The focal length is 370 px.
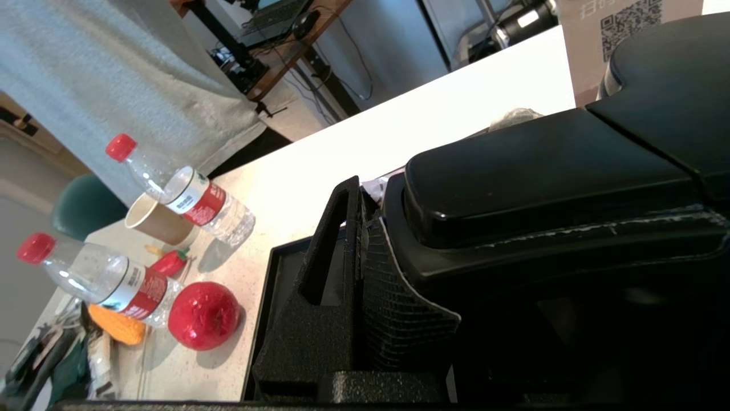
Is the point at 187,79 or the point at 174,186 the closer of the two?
the point at 174,186

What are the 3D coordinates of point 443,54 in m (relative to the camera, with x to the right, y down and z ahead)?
(0.365, -0.724, 1.697)

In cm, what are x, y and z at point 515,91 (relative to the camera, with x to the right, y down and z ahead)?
(17.9, -14.3, 43.7)

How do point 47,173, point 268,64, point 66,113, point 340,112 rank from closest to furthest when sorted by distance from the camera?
point 66,113, point 268,64, point 340,112, point 47,173

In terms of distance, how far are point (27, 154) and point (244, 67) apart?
162.1cm

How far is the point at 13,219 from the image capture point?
1589 mm

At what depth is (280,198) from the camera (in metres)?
0.56

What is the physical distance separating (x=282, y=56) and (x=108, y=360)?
907mm

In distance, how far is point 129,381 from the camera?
20.08 inches

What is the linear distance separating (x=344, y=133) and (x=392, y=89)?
4.519 ft

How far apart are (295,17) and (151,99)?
0.62 metres

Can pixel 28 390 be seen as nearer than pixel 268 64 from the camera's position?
Yes

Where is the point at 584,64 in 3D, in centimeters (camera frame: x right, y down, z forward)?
(20.2, -13.4, 33.4)

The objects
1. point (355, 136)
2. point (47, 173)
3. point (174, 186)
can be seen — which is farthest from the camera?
point (47, 173)

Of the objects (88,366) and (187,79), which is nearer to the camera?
(88,366)

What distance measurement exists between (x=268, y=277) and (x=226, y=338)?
8.6 centimetres

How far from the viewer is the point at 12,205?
1.60 metres

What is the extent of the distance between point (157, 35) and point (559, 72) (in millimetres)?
654

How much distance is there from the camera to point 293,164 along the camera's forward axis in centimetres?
59.6

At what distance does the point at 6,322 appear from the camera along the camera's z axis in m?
1.47

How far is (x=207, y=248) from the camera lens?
23.58 inches

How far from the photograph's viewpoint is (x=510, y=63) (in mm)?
464

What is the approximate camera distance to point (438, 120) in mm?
473
